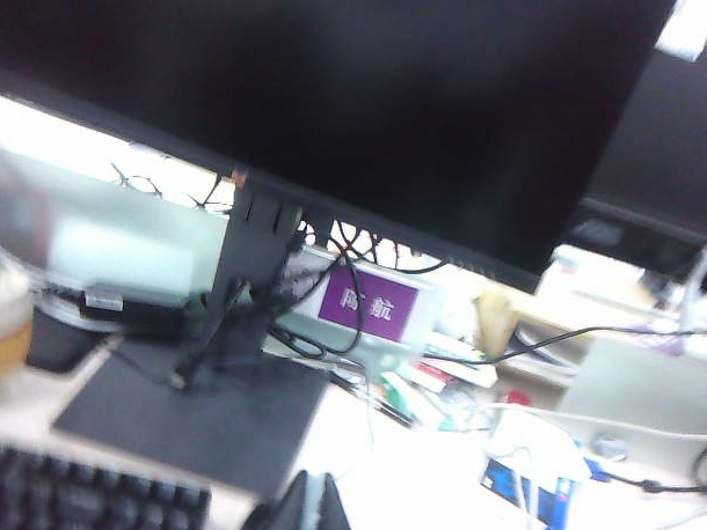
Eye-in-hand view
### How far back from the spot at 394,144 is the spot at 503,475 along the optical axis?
roughly 0.156 m

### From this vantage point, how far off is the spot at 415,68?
roughly 0.402 m

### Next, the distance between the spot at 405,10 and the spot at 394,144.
roughly 0.096 m

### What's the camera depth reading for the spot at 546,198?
roughly 0.415 m

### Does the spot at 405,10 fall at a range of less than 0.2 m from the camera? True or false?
false

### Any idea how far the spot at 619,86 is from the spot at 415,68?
roughly 0.148 m

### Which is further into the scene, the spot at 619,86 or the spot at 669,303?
the spot at 669,303

